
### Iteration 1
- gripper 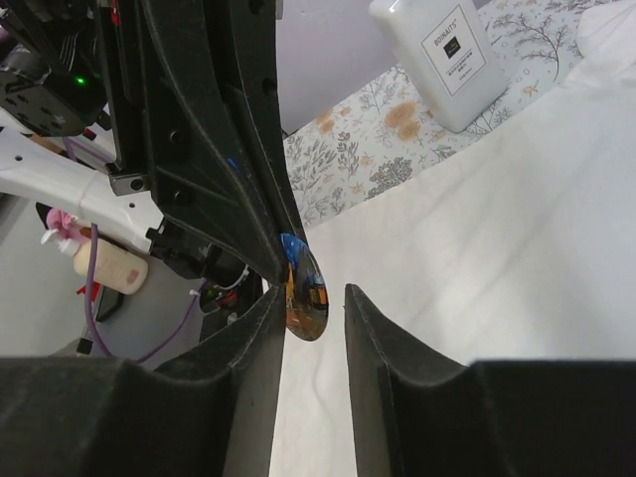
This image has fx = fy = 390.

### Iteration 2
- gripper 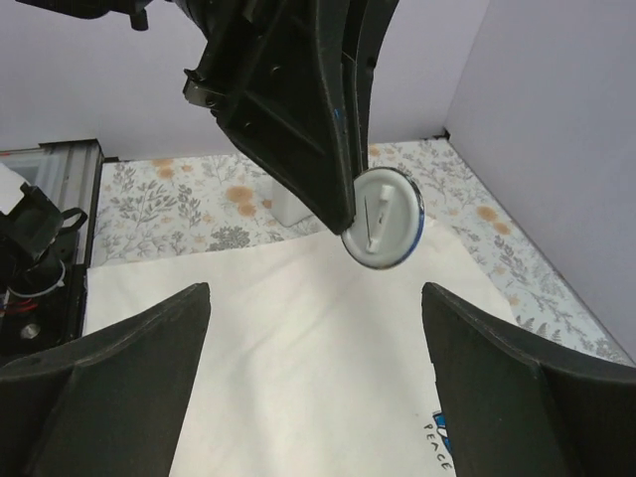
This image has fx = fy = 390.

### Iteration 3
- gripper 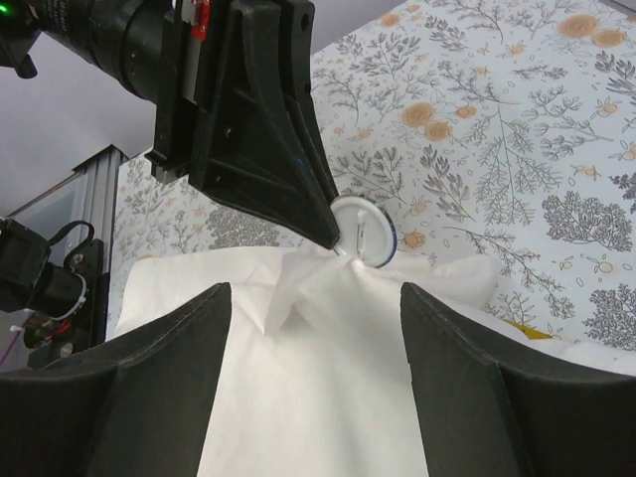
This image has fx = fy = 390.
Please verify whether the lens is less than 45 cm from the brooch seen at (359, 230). Yes
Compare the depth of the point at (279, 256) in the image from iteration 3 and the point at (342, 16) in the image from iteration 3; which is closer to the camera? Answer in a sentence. Between the point at (279, 256) in the image from iteration 3 and the point at (342, 16) in the image from iteration 3, the one closer to the camera is the point at (279, 256) in the image from iteration 3.
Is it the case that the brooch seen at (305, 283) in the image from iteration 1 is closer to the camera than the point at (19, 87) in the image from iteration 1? Yes
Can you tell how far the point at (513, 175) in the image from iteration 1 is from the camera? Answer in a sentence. The point at (513, 175) in the image from iteration 1 lies at roughly 36.2 cm from the camera.
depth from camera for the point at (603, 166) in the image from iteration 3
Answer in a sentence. The point at (603, 166) in the image from iteration 3 appears at a camera distance of 34.5 cm.
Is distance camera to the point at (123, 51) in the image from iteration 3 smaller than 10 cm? No
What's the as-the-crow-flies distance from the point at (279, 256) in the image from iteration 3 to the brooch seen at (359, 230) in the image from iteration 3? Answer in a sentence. Taking depth into account, the point at (279, 256) in the image from iteration 3 and the brooch seen at (359, 230) in the image from iteration 3 are 23.8 cm apart.
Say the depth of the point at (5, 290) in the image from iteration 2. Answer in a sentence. The distance between the lens and the point at (5, 290) in the image from iteration 2 is 48.5 cm.
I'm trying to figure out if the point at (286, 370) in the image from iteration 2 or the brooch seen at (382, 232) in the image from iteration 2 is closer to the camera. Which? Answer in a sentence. Of the point at (286, 370) in the image from iteration 2 and the brooch seen at (382, 232) in the image from iteration 2, the camera is closer to the brooch seen at (382, 232) in the image from iteration 2.
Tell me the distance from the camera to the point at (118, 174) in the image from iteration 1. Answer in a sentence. The camera is separated from the point at (118, 174) in the image from iteration 1 by 18.3 cm.
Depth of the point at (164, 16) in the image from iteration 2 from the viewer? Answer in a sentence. The depth of the point at (164, 16) in the image from iteration 2 is 60.4 cm.
